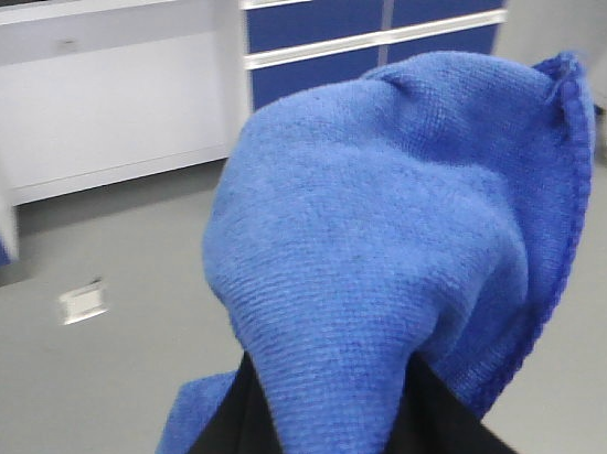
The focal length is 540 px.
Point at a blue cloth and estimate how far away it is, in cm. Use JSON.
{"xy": [401, 206], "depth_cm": 11.2}
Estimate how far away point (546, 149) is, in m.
0.133
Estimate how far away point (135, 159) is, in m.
1.840
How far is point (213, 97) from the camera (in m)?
1.792
